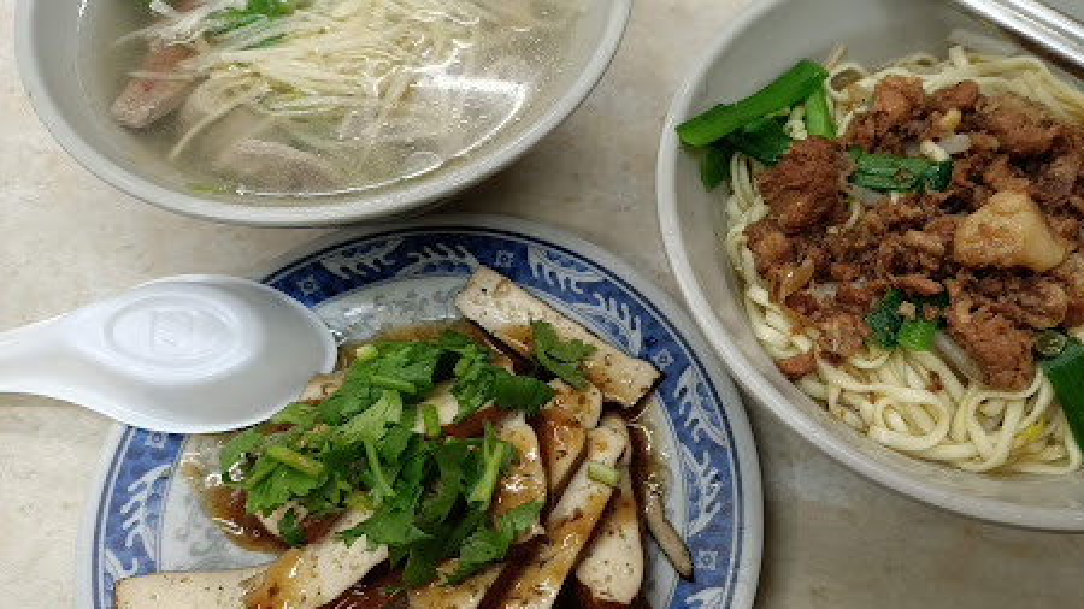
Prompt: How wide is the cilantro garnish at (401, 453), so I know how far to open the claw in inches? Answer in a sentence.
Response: The span of the cilantro garnish at (401, 453) from edge to edge is 2.5 inches.

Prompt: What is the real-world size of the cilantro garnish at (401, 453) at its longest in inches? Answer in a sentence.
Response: The actual length of the cilantro garnish at (401, 453) is close to 3.9 inches.

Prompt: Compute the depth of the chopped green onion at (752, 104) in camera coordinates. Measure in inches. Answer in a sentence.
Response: The chopped green onion at (752, 104) lies at roughly 12.5 inches from the camera.

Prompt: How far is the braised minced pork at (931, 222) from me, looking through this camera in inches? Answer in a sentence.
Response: The distance from the camera to the braised minced pork at (931, 222) is 11.9 inches.

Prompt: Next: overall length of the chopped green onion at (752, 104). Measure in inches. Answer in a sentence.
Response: At its longest, the chopped green onion at (752, 104) measures roughly 1.7 inches.

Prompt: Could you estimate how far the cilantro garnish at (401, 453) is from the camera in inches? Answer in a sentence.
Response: The depth of the cilantro garnish at (401, 453) is 11.8 inches.

